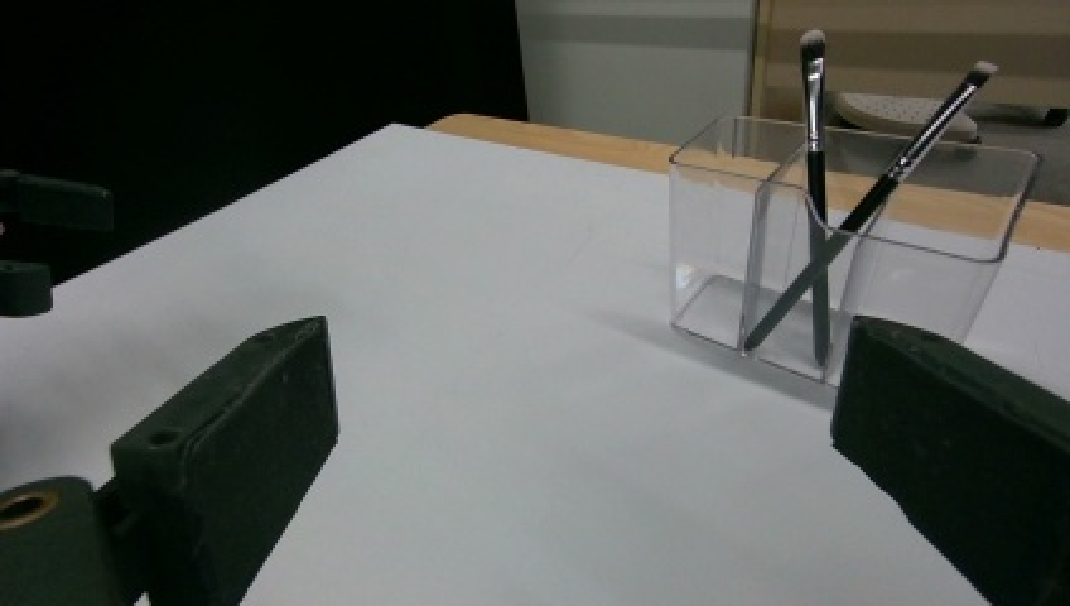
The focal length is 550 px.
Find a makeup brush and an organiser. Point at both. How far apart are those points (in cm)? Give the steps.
Makeup brush: pixel (927, 137), depth ≈ 21.8 cm
Organiser: pixel (912, 271), depth ≈ 20.5 cm
Offset in the image plane ≈ 5.7 cm
Depth offset = 21.8 - 20.5 = 1.3 cm
Total distance = √(offset in the image plane² + depth offset²) = √(5.7² + 1.3²) = 5.8 cm
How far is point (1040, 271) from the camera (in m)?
0.298
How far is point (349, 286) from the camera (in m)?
0.393
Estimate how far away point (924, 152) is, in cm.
22.1
